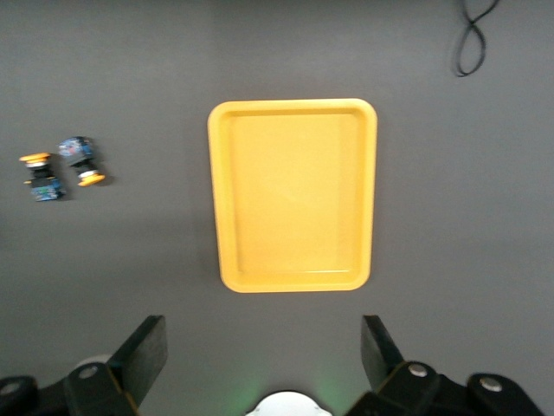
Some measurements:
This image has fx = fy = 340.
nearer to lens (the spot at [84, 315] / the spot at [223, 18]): The spot at [223, 18].
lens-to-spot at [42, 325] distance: 67.1 centimeters.
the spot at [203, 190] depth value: 59.1 centimeters.
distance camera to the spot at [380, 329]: 13.2 centimeters.
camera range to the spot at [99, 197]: 59.7 centimeters.
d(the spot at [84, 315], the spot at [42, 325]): 9.2 centimeters.
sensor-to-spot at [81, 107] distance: 55.5 centimeters.
